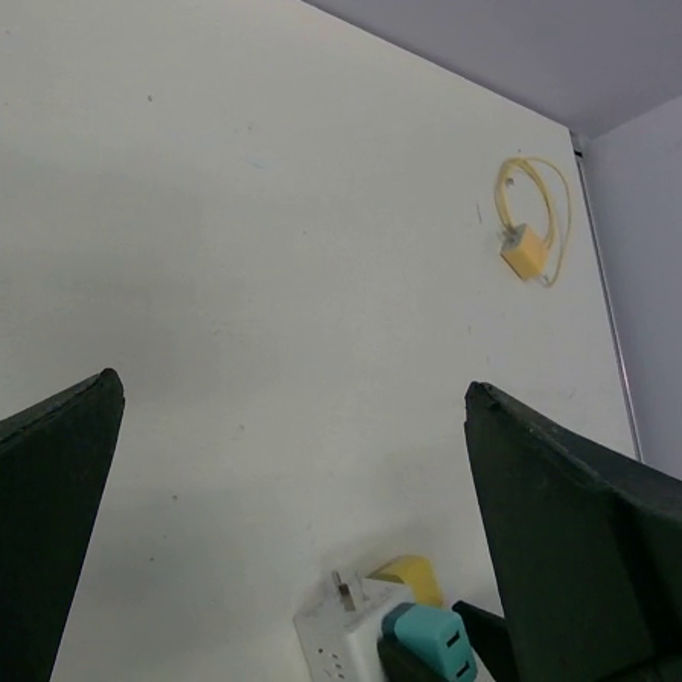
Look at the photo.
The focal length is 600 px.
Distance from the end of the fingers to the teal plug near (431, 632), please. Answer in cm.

25.6 centimeters

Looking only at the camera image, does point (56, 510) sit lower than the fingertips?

yes

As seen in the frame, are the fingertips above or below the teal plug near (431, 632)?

above

